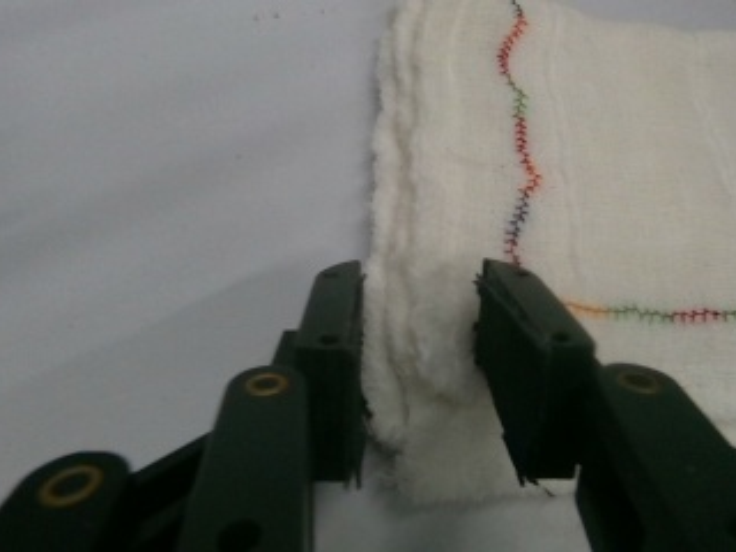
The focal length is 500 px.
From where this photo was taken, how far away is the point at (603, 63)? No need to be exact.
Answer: 14 cm
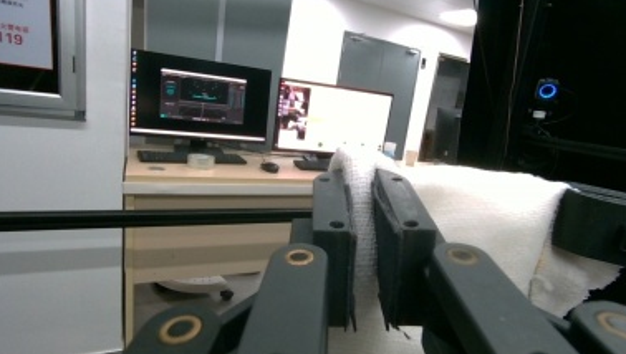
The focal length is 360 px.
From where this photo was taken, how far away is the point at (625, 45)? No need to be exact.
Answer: 122 cm
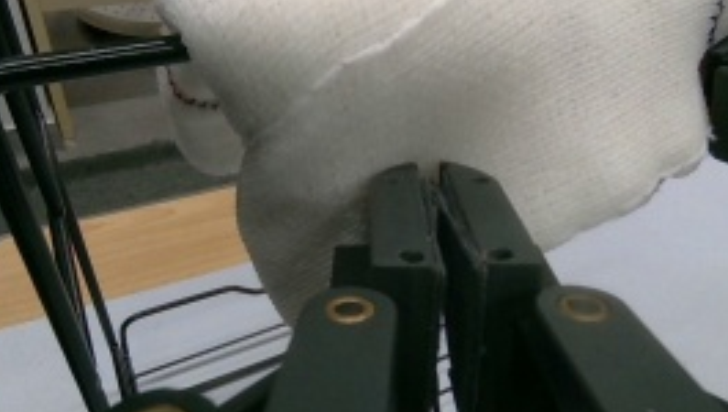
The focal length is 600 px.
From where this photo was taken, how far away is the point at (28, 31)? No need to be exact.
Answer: 117 cm
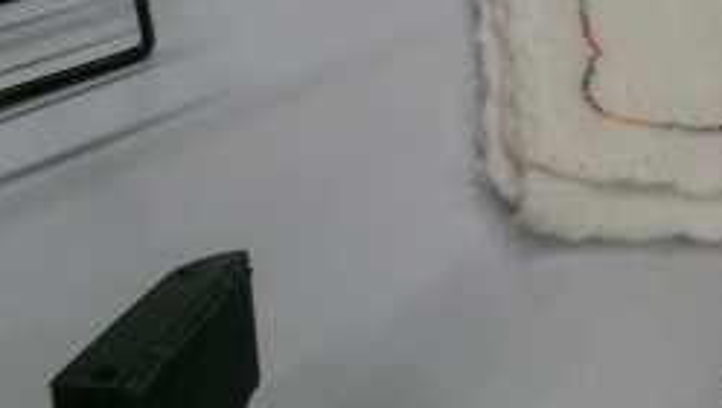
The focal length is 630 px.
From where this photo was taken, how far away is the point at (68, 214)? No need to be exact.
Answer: 17 cm
